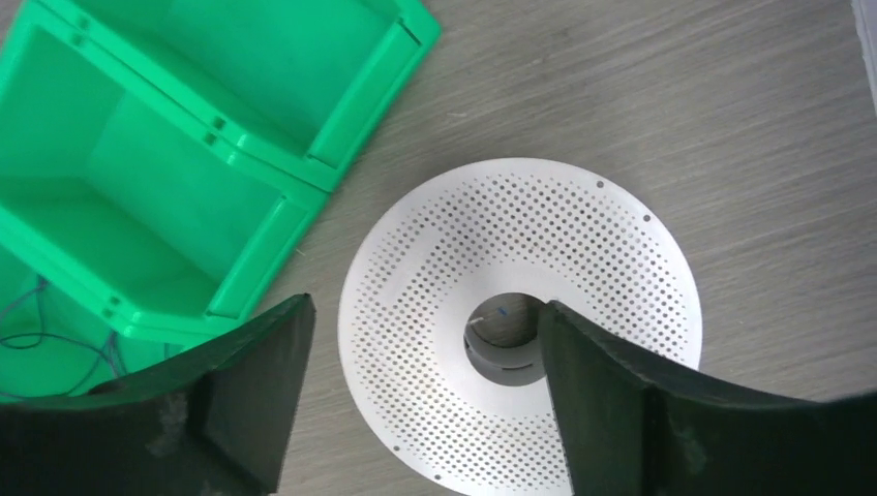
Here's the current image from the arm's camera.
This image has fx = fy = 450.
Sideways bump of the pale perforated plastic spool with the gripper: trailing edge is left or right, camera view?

Left.

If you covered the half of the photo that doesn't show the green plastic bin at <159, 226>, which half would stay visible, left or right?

Left.

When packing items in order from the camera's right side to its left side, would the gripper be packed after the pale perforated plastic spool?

Yes.

